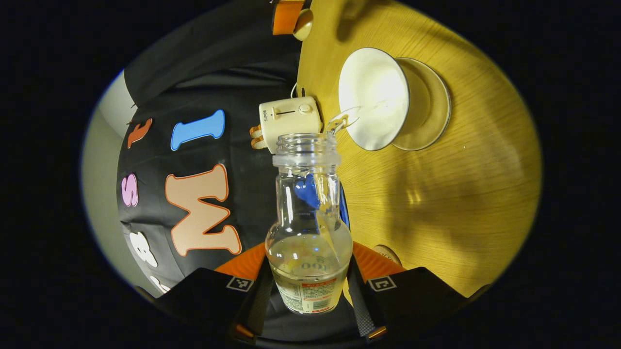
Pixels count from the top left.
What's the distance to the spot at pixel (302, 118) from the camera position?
The camera is 34.2 cm from the spot at pixel (302, 118).
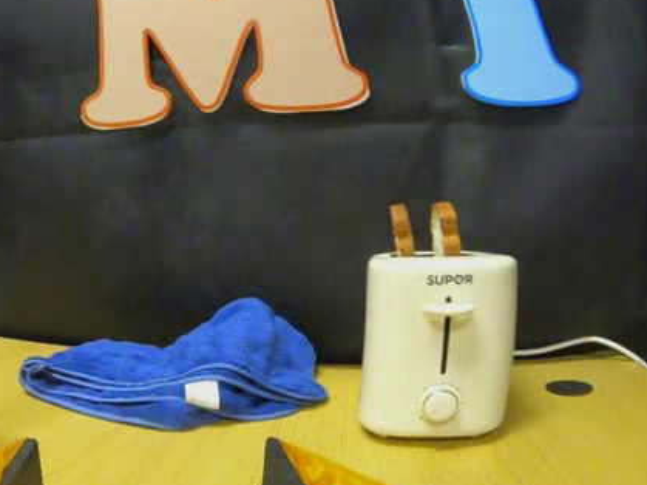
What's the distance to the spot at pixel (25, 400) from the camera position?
The camera is 42.4 cm from the spot at pixel (25, 400).
